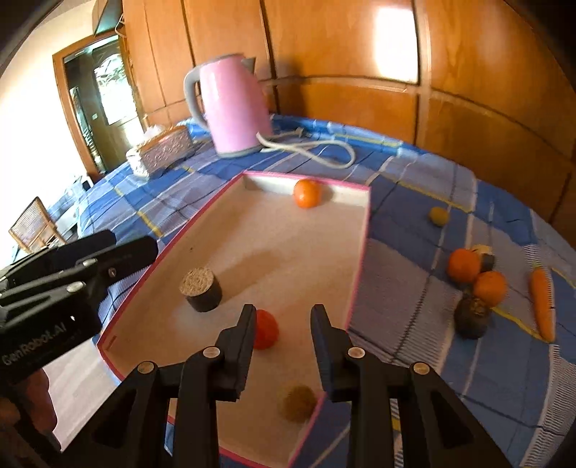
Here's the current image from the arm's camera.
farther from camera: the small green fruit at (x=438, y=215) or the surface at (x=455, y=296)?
The small green fruit at (x=438, y=215)
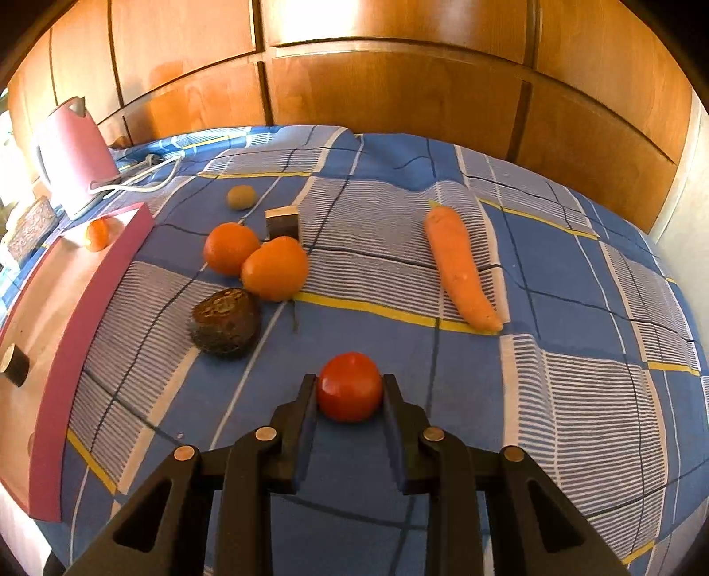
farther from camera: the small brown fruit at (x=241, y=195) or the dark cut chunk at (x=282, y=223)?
The small brown fruit
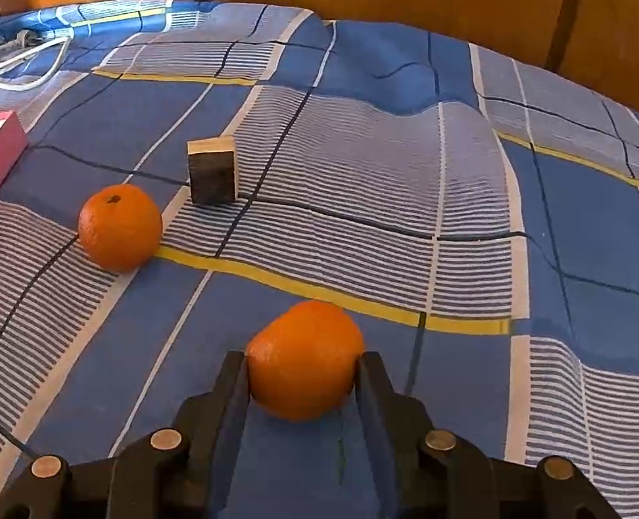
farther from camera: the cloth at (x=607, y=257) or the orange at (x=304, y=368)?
The cloth
